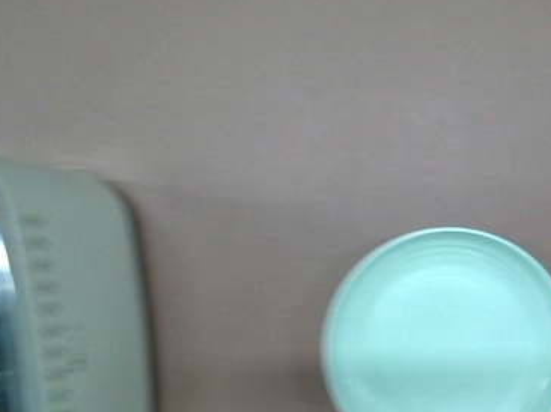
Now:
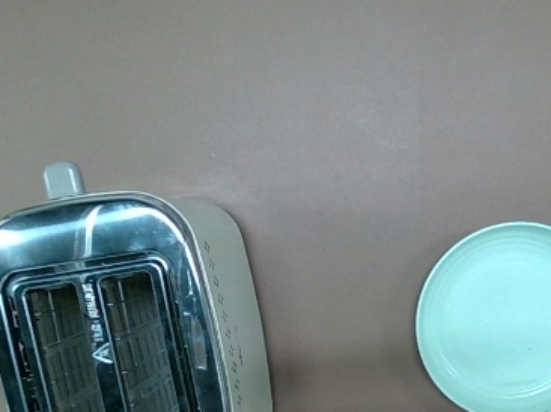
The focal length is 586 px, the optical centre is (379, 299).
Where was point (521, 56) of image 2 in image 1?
[479, 32]
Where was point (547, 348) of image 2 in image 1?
[487, 384]
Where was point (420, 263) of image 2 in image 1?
[342, 270]
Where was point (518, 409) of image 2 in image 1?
out of view
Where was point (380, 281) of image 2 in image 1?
[292, 287]
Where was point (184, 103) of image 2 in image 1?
[80, 60]
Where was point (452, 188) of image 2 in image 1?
[385, 183]
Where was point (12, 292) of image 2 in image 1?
out of view
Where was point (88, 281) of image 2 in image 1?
out of view
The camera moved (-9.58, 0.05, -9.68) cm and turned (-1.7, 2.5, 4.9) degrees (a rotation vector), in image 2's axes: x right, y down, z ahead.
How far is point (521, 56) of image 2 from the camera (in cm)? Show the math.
Same point in image 1: (479, 32)
Lens distortion: small
Corrected for the turn = (479, 32) rotated by (1.7, -2.5, -4.9) degrees = (430, 6)
Shift in x = 430 - 521 = -91 px
Pixels from centre = 430 - 379 = 51 px
Depth = (focal length · move right - pixels from centre · move ahead) / shift = (586 · (-9.58) - 51 · (-9.68)) / (-91) = (-5613.88 - (-493.68)) / (-91) = -5120.2 / (-91) = 56.3 cm
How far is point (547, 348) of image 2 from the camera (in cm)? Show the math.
Same point in image 1: (487, 384)
Lens distortion: small
Corrected for the turn = (487, 384) rotated by (1.7, -2.5, -4.9) degrees = (466, 357)
Shift in x = 466 - 547 = -81 px
Pixels from centre = 466 - 379 = 87 px
Depth = (focal length · move right - pixels from centre · move ahead) / shift = (586 · (-9.58) - 87 · (-9.68)) / (-81) = (-5613.88 - (-842.16)) / (-81) = -4771.72 / (-81) = 58.9 cm
